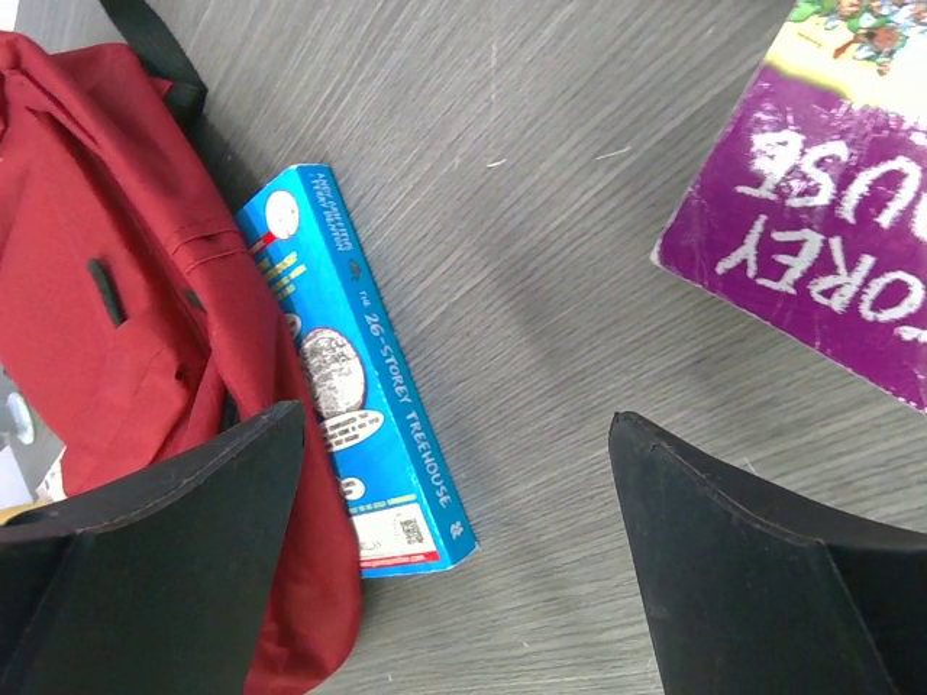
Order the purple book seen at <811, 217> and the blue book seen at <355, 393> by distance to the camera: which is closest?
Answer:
purple book
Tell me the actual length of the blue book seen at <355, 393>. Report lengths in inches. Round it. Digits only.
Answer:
8
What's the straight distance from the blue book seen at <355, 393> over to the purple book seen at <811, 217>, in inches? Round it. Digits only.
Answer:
8
